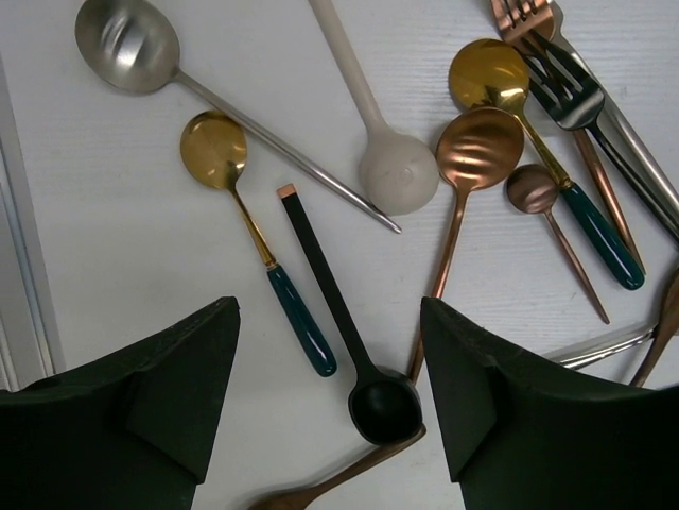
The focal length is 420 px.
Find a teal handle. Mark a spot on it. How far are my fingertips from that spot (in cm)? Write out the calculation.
Where the fingertips would meet: pixel (326, 306), depth ≈ 14.9 cm
Teal handle: pixel (312, 340), depth ≈ 26.9 cm
Ahead = object depth - fingertip depth = 26.9 - 14.9 = 12.0 cm
Right of the fingertips ≈ -1.4 cm
Down from the fingertips ≈ 3.5 cm
Straight-line distance = √(ahead² + right² + down²) = √(12.0² + (-1.4)² + 3.5²) = 12.6 cm
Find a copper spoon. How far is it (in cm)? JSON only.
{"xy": [532, 186], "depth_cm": 25.0}
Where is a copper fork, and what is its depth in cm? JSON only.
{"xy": [517, 16], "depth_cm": 22.9}
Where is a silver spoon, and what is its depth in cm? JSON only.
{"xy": [128, 43], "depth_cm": 21.9}
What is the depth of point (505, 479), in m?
0.07
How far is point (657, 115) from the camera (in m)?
0.25
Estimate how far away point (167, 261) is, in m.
0.27
